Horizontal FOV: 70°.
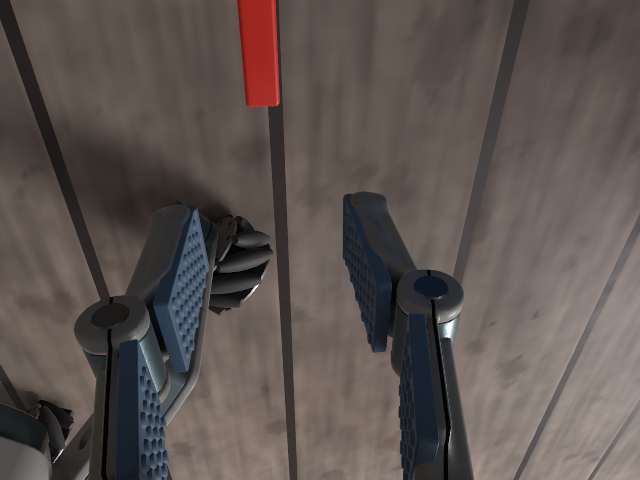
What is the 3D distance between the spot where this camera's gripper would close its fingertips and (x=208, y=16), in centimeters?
37.9

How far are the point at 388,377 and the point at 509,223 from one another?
330mm

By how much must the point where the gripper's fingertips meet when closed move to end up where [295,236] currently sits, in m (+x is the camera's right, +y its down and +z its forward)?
(-0.018, -0.009, 0.452)

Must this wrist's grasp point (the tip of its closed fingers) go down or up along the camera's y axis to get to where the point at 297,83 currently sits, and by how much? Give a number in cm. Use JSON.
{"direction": "up", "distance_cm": 16.8}

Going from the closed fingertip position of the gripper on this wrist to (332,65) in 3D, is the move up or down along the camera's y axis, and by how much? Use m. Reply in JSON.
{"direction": "up", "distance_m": 0.185}

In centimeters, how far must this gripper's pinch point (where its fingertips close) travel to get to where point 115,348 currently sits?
5.4

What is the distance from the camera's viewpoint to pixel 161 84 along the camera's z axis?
1.519 ft

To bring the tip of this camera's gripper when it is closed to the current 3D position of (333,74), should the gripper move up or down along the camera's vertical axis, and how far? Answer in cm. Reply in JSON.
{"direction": "up", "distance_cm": 17.7}

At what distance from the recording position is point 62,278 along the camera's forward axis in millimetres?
584

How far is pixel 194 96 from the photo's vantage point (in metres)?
0.473

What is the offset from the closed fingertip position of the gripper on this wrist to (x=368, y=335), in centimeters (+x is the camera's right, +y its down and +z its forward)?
(2.6, 2.0, -1.6)

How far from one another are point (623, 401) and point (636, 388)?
0.131ft

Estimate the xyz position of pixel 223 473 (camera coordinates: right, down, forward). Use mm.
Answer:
(-186, 450, 883)

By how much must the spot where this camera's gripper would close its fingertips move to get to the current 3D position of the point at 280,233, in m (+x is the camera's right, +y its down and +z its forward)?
(-0.037, -0.013, 0.446)

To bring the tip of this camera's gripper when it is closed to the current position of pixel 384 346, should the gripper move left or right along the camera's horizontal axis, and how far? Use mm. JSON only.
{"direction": "right", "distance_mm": 30}

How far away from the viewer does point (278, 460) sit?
0.879 m

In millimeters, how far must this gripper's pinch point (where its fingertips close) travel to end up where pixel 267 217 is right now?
435

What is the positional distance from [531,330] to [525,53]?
1.473 ft

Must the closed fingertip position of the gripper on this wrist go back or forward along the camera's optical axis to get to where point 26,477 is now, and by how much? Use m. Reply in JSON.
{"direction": "forward", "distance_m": 0.165}

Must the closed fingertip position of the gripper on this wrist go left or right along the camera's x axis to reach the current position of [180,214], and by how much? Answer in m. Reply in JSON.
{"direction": "left", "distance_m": 0.027}
